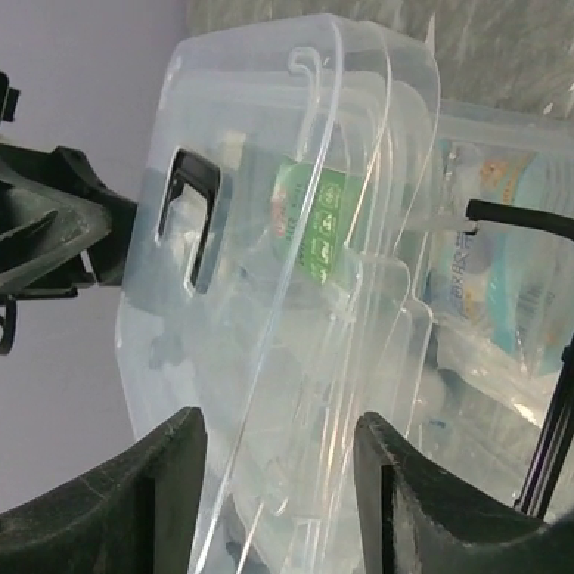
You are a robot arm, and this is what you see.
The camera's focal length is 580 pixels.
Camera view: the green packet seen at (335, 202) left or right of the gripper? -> right
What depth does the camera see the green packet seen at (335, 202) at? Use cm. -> 14.9 cm
